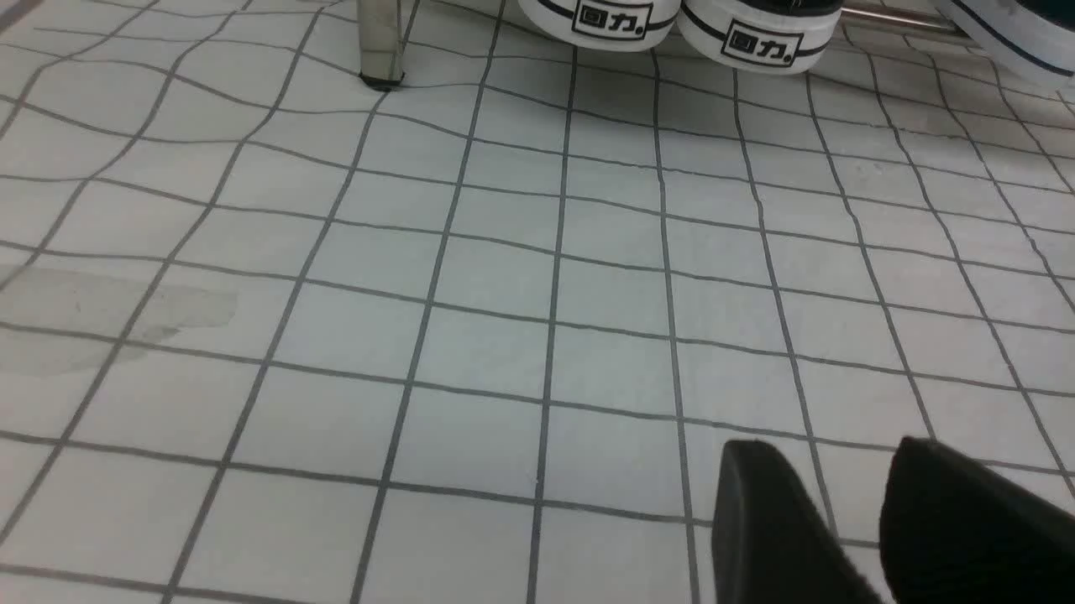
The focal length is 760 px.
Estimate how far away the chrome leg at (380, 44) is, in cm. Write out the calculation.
Physical size ≈ 2.2 cm
Edges: (358, 46), (403, 44)
Size in the image = √((403 - 358)² + (46 - 44)²) = 45 px
Depth = focal length × physical size / size in the image = 760 × 2.2 / 45 = 37.2 cm
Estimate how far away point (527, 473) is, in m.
0.244
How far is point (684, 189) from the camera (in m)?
0.370
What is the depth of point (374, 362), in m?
0.266
